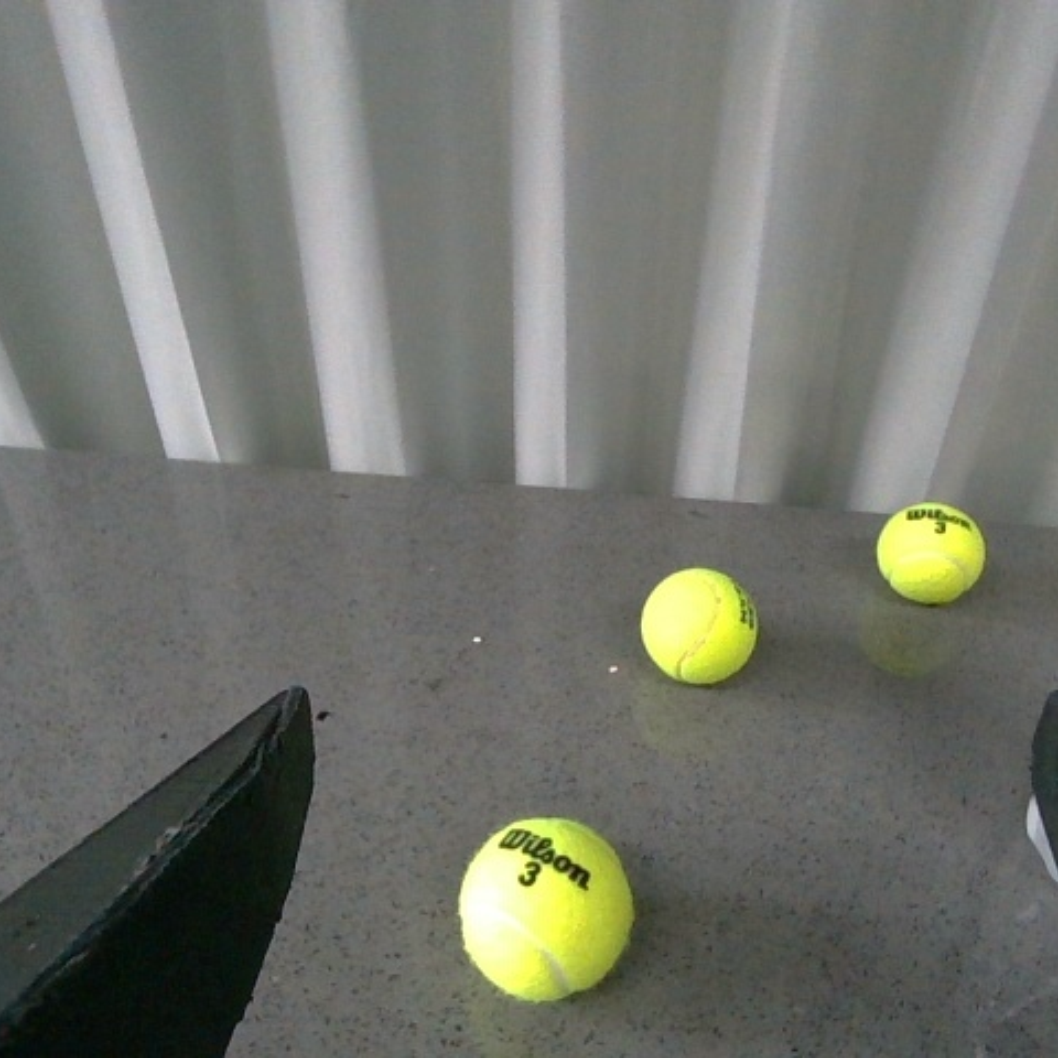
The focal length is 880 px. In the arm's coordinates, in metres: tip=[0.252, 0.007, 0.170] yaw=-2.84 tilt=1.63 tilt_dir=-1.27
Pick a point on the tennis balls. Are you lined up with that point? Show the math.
Tennis balls: at (545, 909)
Where the gripper would land if it went straight down: below the image
Gap right in the image ≈ -0.018 m
Gap up in the image ≈ 0.151 m
Image right, in the arm's axes = (cos(yaw), sin(yaw)) = (cos(-2.84), sin(-2.84)) = (-0.955, -0.297)
Image up, in the arm's axes = (-sin(yaw), cos(yaw)) = (0.297, -0.955)
Move = gap right × image right + gap up × image up = -0.018 × (-0.955, -0.297) + 0.151 × (0.297, -0.955) = (0.062, -0.139) m
New position = tip + move = (0.252, 0.007) + (0.062, -0.139) = (0.314, -0.132) m
Length of the move = √(0.062² + (-0.139)²) = 0.152 m
Lined up (within 0.02 m)? 0.152 ≥ 0.02, so no
